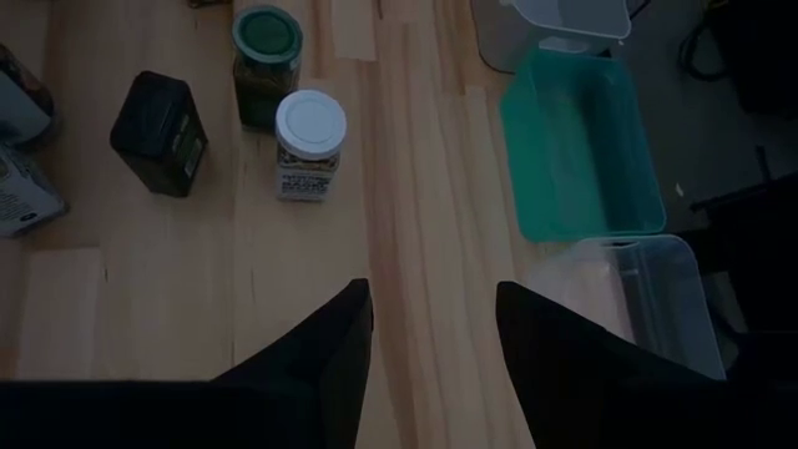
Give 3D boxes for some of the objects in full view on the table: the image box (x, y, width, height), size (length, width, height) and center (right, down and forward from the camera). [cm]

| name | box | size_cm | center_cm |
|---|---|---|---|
| black spice tin | [111, 71, 97, 126] | [5.9, 3.8, 8.3] | [-16.5, -5.6, 29.1] |
| white-lidded spice jar | [276, 90, 71, 111] | [4.5, 4.2, 10.7] | [-7.1, -5.0, 30.6] |

